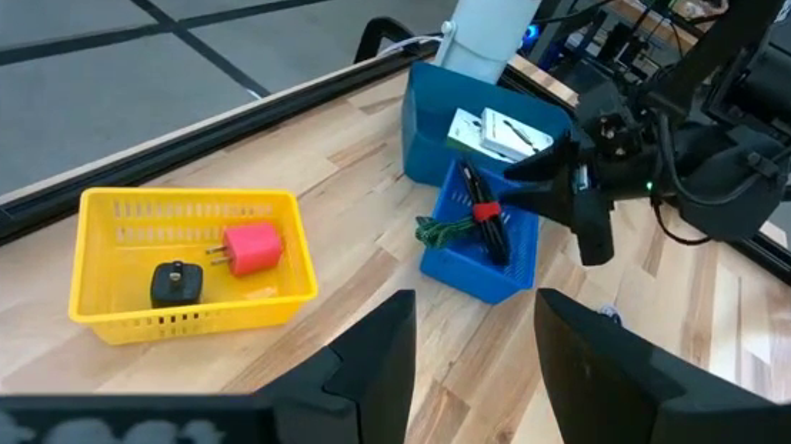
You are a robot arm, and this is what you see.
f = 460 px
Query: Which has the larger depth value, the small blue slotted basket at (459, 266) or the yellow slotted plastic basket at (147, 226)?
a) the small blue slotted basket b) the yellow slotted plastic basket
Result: a
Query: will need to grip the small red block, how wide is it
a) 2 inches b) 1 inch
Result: a
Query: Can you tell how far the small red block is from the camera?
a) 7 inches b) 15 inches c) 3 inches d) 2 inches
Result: b
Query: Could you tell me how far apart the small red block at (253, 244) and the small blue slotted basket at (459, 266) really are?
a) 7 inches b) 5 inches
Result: a
